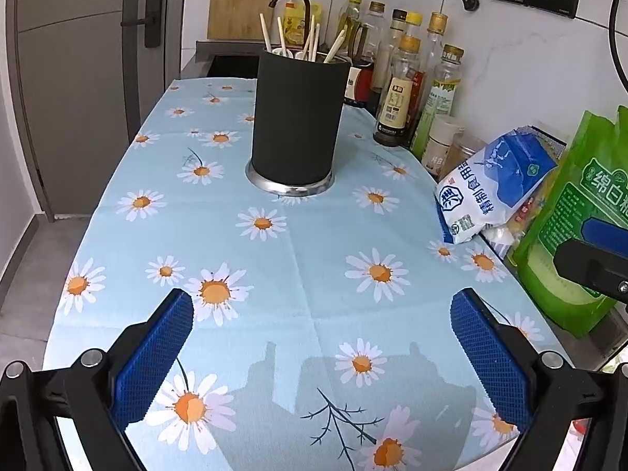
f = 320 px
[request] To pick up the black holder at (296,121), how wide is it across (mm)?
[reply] About 100 millimeters
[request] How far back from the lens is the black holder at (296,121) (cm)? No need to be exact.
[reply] About 35 centimeters
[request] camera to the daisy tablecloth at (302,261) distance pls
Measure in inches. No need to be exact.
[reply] About 12 inches
